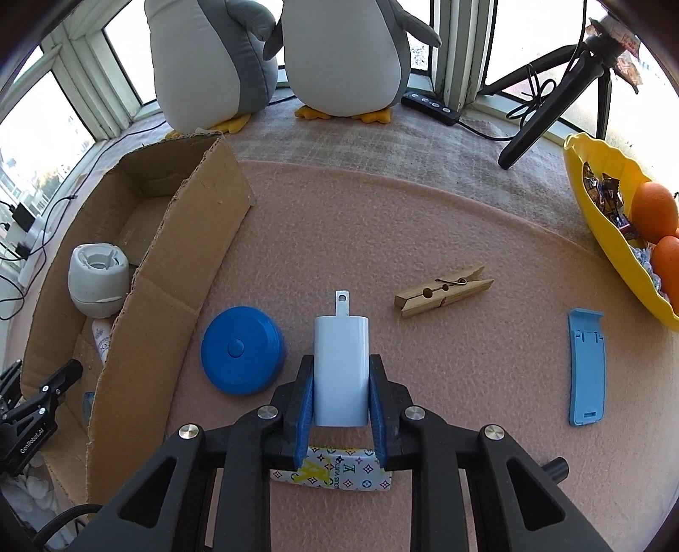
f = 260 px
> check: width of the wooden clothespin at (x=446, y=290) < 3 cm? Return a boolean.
true
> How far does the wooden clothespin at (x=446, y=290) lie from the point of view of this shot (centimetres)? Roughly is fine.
about 14 cm
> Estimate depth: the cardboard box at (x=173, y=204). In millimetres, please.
about 106 mm
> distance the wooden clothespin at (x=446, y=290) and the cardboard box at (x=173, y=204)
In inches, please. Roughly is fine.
about 6 in
